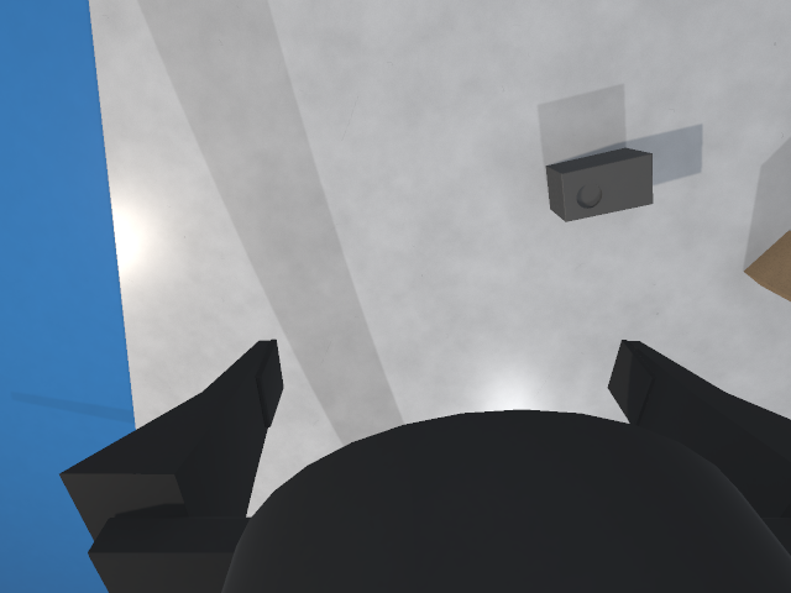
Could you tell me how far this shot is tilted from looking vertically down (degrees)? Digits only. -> 24
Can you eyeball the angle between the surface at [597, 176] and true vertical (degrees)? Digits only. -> 90
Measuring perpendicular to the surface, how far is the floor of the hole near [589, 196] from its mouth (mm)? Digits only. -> 4
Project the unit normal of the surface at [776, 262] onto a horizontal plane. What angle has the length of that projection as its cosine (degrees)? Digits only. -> 0
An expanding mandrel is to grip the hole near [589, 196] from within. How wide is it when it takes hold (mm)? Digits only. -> 20
